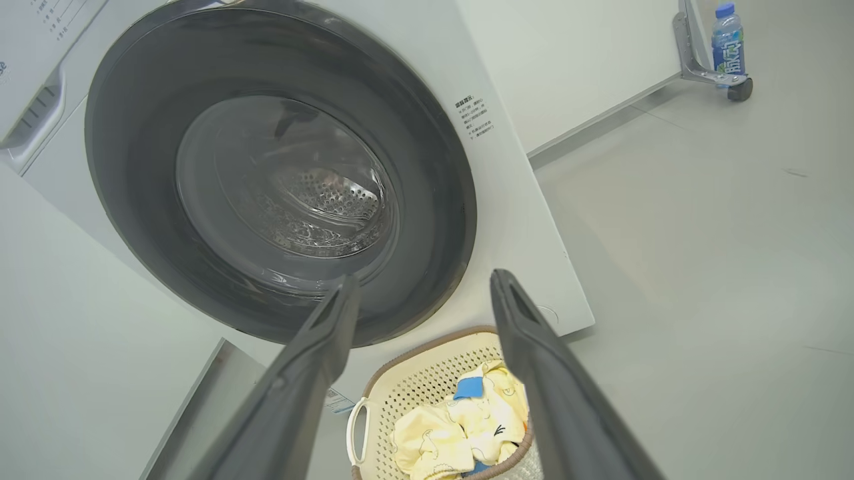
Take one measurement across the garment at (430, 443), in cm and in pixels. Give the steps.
True size: about 12.0 cm
Edges: (393, 449), (466, 438)
Size in the image = sqrt((466 - 393)^2 + (449 - 438)^2) = 74 px
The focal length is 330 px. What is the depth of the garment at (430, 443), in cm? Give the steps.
Depth = focal length * true size / size in the image = 330 * 12.0 / 74 = 53.5 cm
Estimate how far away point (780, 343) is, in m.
0.42
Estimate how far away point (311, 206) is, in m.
0.48
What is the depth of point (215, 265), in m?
0.47
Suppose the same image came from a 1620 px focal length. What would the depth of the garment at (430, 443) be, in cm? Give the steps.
Depth = focal length * true size / size in the image = 1620 * 12.0 / 74 = 262.7 cm
